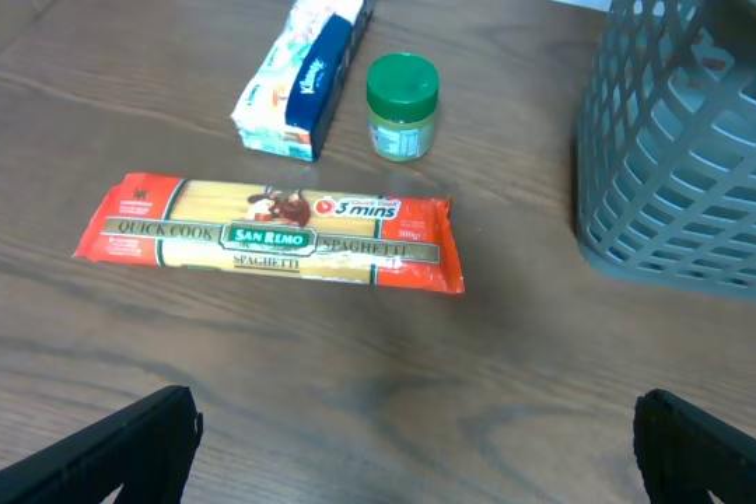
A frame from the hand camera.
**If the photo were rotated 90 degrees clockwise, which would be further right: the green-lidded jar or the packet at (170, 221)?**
The green-lidded jar.

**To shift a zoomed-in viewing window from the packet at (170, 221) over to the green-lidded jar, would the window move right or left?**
Right.

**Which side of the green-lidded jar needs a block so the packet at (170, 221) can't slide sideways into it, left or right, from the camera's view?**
Left.

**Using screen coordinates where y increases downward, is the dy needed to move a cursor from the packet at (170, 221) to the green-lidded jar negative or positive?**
Negative.

